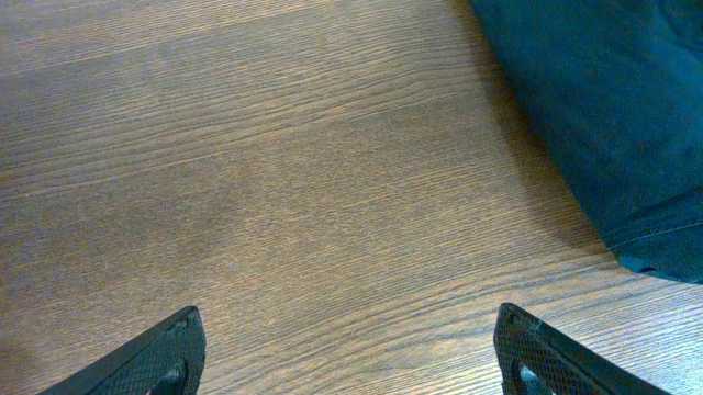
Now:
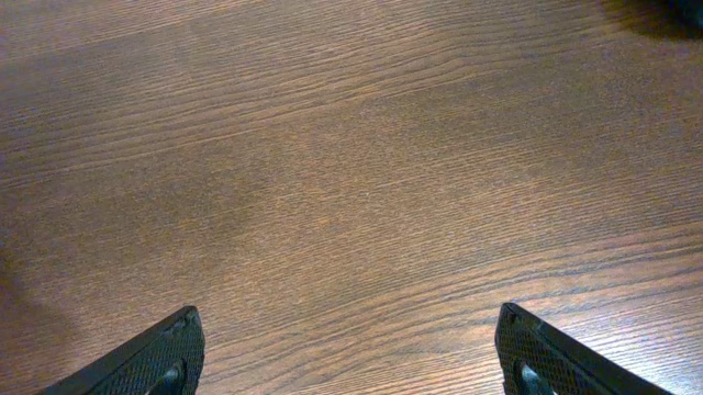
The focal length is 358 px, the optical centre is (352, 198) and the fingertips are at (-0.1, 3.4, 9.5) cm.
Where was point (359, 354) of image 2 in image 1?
[330, 374]
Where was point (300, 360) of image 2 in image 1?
[271, 382]
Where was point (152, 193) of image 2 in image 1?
[117, 218]
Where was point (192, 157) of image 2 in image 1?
[160, 180]
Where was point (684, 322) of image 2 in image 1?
[634, 327]
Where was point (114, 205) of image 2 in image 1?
[78, 231]
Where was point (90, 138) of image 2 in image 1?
[53, 163]
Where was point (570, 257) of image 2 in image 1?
[529, 270]
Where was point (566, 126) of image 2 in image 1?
[522, 145]
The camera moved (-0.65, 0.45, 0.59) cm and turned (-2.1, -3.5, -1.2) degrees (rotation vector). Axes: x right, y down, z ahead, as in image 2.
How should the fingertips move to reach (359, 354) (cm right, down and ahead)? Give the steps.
Same point in image 1: (330, 374)
Lens distortion: small, but there's too little parallax to triangulate reliably
Estimated depth ~ 21.3 cm
Right of the camera = (x - centre x) * depth / focal length = (359 - 352) * 21.3 / 358 = 0.4 cm
Down from the camera = (y - centre y) * depth / focal length = (354 - 198) * 21.3 / 358 = 9.3 cm
Offset = (right, down, depth) - fingertips = (0.4, 9.3, 21.3) - (-0.1, 3.4, 9.5) = (0.5, 5.9, 11.8) cm
Is that point where the fingertips would close? no
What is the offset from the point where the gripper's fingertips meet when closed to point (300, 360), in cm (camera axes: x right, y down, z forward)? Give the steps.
Same point in image 1: (271, 382)
Lens distortion: small
Corrected for the turn = (271, 382) rotated by (2.1, 3.5, 1.2) degrees = (291, 362)
Parallax in x = 291 - 300 = -9 px, too small to triangulate
Estimated depth ~ 21.4 cm
Right of the camera = (x - centre x) * depth / focal length = (300 - 352) * 21.4 / 358 = -3.1 cm
Down from the camera = (y - centre y) * depth / focal length = (360 - 198) * 21.4 / 358 = 9.7 cm
Offset = (right, down, depth) - fingertips = (-3.1, 9.7, 21.4) - (-0.1, 3.4, 9.5) = (-3.0, 6.3, 11.9) cm
Is that point where the fingertips would close? no
